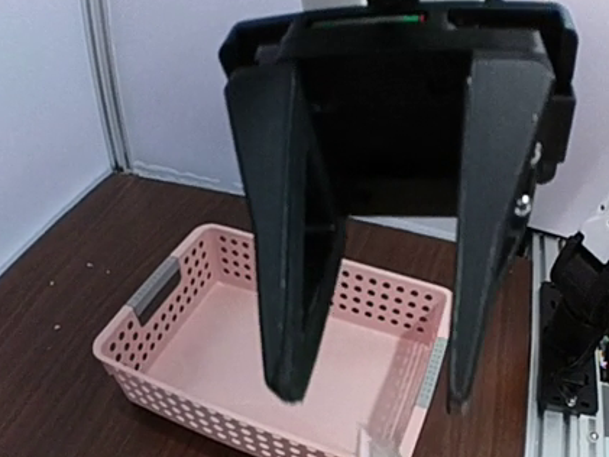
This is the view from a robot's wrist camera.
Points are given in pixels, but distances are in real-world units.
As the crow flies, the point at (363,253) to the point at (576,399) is 12.9 in.
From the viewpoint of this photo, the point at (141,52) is 29.2 in away.
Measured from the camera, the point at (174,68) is 29.0 in away.
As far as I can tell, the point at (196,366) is 19.3 in from the camera.
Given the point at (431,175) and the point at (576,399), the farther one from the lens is the point at (576,399).
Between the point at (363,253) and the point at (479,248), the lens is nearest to the point at (479,248).
